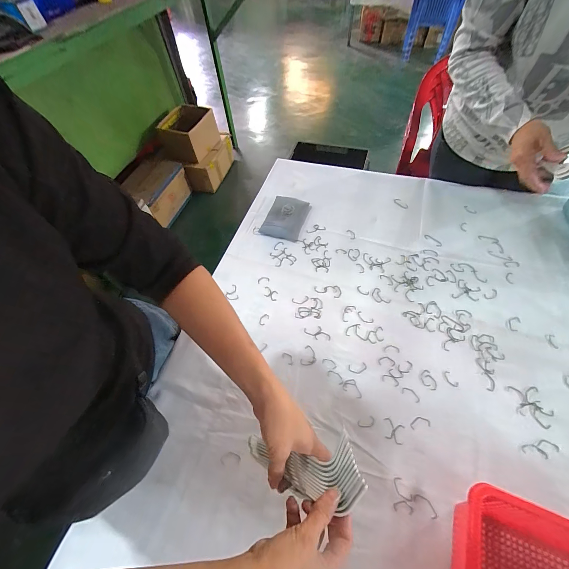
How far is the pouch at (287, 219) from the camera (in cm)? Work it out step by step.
Opposite edges: (293, 198), (277, 238)
Actual size ≈ 14.1 cm
Apparent size = √((293 - 277)² + (238 - 198)²) = 43 px
Focal length ≈ 270 px
Distance = focal length · actual size / apparent size = 270 · 14.1 / 43 = 88.5 cm
